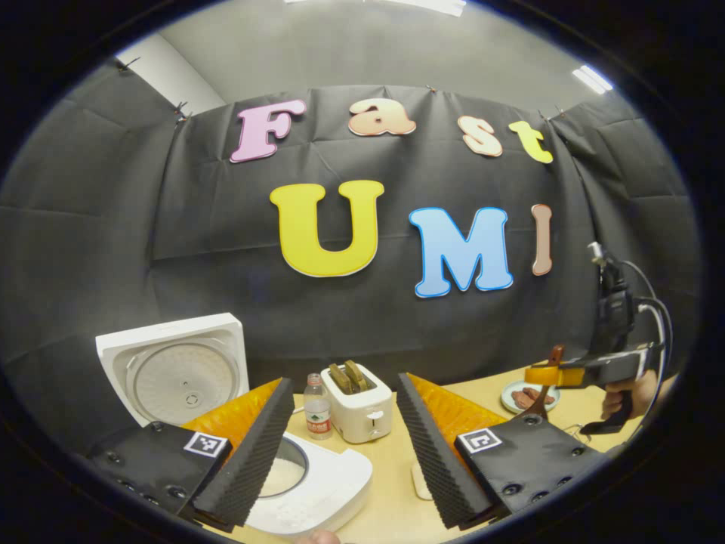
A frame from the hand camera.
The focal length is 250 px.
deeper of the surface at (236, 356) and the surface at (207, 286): surface at (207, 286)
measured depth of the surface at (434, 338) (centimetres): 77.6
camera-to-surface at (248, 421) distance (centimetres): 8.3
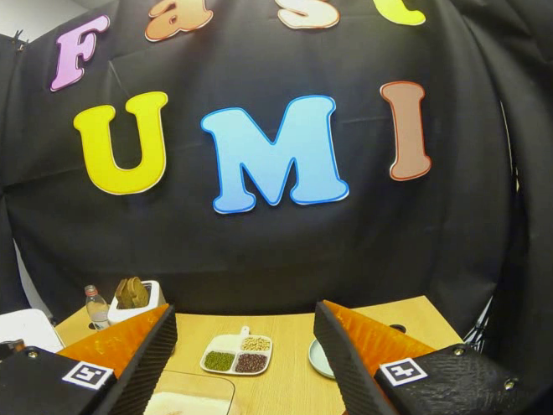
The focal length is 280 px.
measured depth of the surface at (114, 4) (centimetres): 61.1
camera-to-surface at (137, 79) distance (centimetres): 66.7
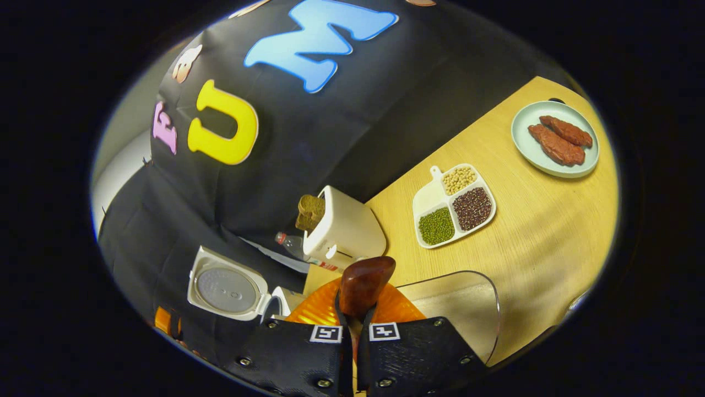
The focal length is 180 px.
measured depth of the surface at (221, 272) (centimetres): 34.7
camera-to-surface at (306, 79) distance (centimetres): 32.8
